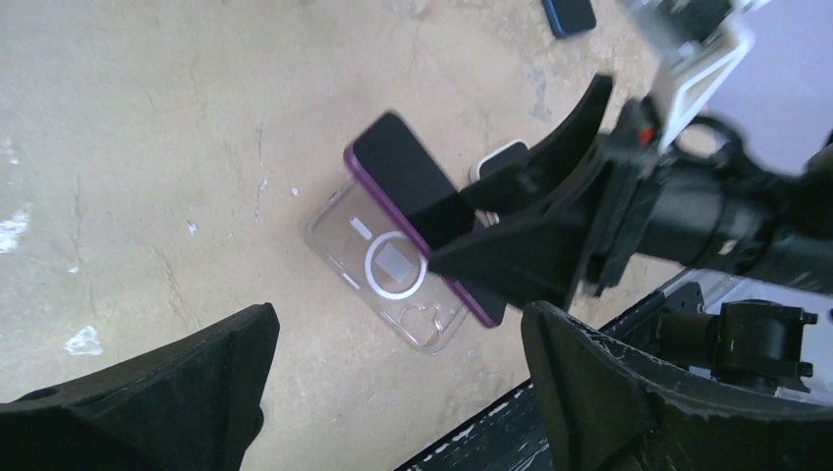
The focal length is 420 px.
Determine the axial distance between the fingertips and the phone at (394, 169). 11.6 centimetres
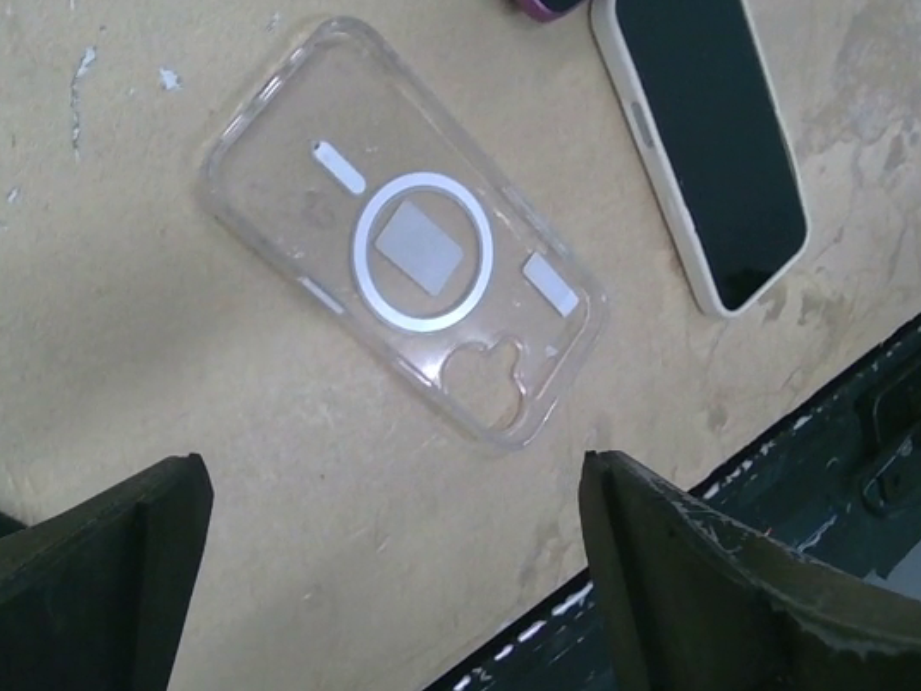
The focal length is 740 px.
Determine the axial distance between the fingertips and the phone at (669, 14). 20.3 centimetres
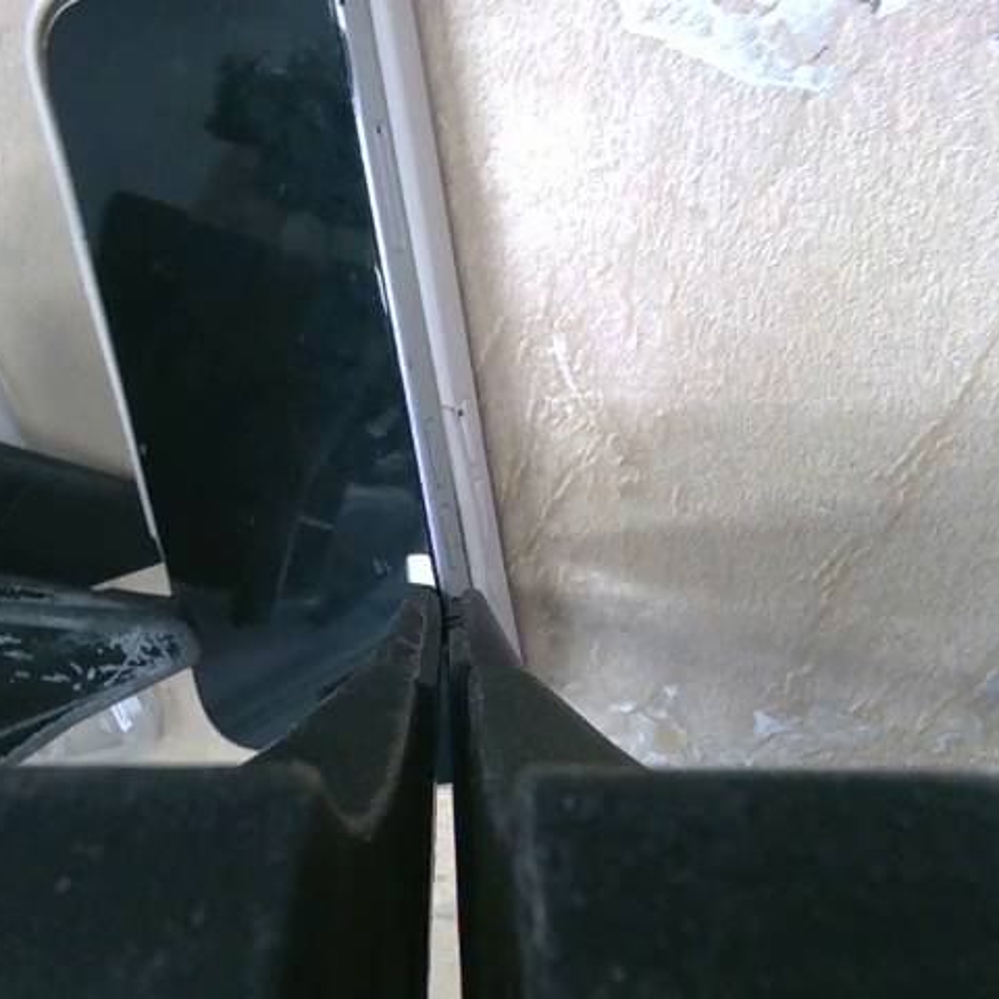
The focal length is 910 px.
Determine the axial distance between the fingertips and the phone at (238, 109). 6.2 centimetres
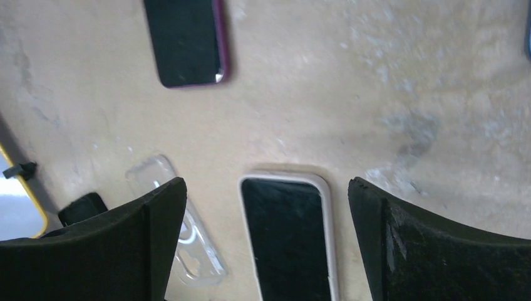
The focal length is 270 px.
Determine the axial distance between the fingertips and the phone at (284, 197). 2.2 centimetres
